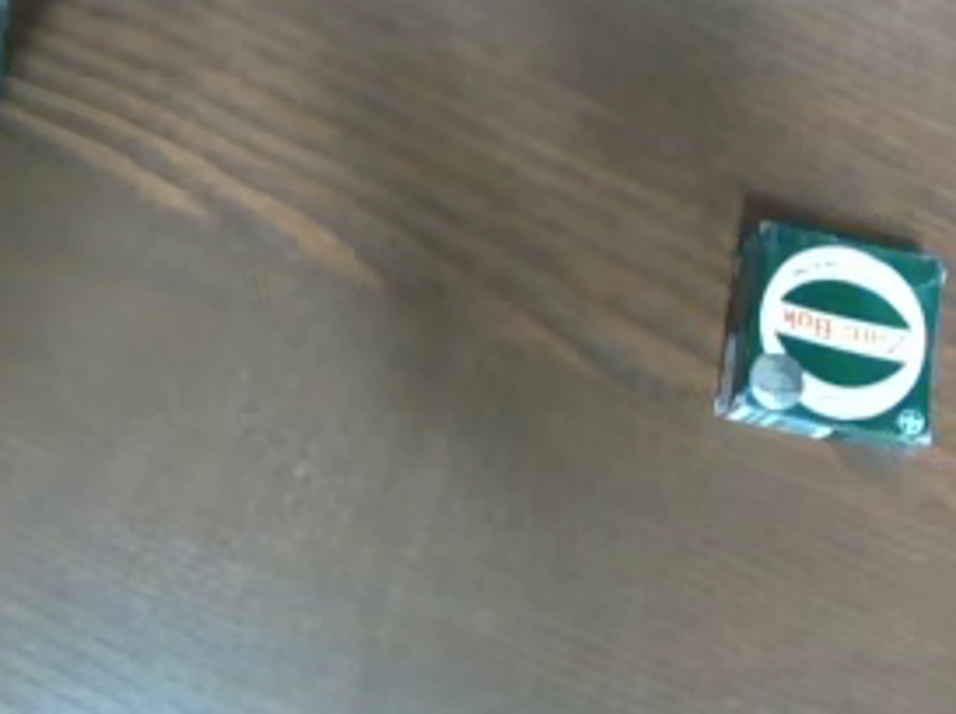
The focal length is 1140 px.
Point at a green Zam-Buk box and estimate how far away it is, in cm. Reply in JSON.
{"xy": [835, 299], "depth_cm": 36.6}
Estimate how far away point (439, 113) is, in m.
0.40
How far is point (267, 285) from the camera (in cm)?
37.5
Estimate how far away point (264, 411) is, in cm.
36.3
